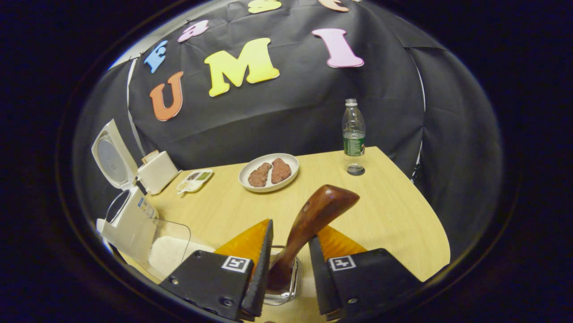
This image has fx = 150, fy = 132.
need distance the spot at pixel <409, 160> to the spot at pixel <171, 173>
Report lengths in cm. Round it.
134 centimetres
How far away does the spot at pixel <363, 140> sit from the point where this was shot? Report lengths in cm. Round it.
32 centimetres
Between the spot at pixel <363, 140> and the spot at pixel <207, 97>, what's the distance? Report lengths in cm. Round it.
68 centimetres
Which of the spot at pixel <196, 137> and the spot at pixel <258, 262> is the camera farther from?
the spot at pixel <196, 137>
